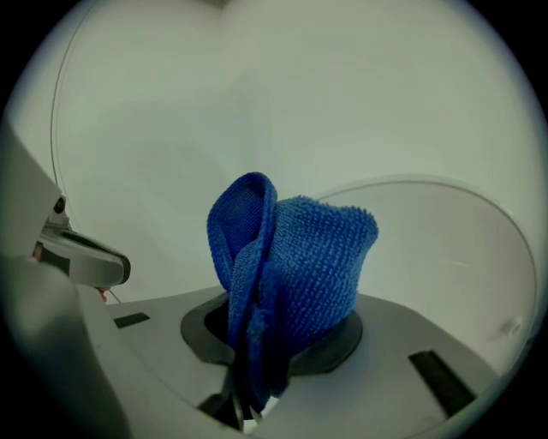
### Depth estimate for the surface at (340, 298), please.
Around 4.2 centimeters.

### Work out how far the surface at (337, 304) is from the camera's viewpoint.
About 4.2 centimeters.

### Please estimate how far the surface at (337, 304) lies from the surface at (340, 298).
0.3 centimeters or so.

